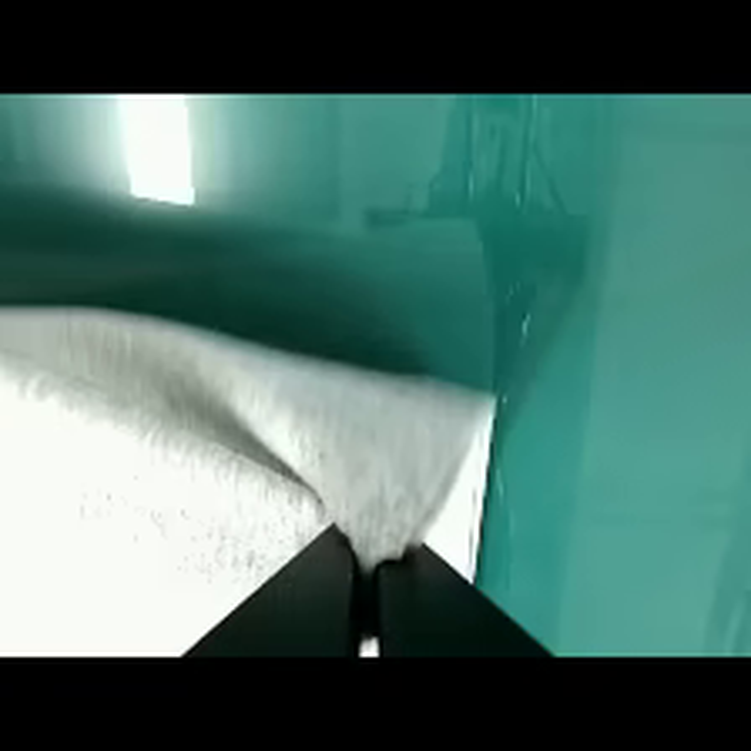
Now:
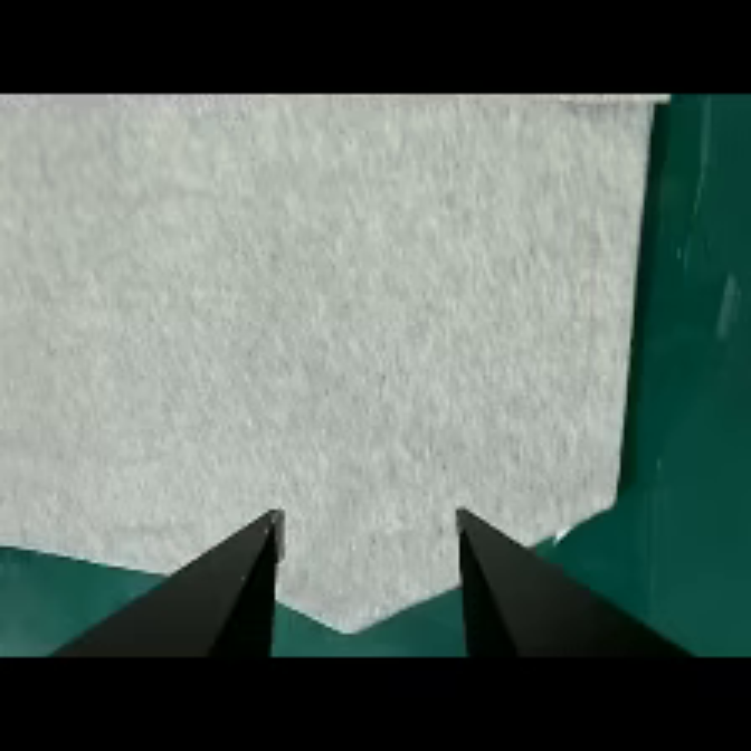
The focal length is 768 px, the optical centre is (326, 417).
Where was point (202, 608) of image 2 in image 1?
on the gripper
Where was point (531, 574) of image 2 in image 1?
on the gripper
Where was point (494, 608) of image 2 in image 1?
on the gripper
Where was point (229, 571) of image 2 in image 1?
on the gripper
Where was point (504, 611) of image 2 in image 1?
on the gripper
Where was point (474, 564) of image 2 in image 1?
on the gripper
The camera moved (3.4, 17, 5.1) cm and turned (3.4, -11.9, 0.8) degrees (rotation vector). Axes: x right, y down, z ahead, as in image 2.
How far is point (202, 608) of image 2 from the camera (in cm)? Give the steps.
In image 1: it moves with the camera, so can't triangulate
Depth by eye ~ 11.8 cm
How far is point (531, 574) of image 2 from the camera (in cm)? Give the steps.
In image 1: it moves with the camera, so can't triangulate
Depth by eye ~ 13.5 cm
